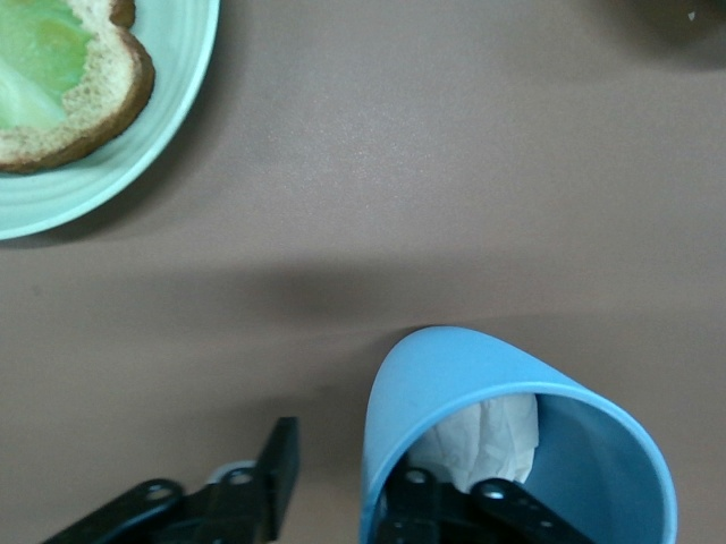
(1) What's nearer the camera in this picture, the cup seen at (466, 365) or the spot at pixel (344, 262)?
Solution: the cup seen at (466, 365)
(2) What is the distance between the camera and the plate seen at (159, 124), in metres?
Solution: 0.173 metres
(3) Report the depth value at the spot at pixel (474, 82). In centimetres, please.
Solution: 19.0 centimetres
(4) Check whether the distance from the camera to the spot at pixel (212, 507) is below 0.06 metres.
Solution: no
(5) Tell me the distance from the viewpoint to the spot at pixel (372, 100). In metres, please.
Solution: 0.189 metres
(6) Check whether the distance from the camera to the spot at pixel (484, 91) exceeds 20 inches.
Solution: no
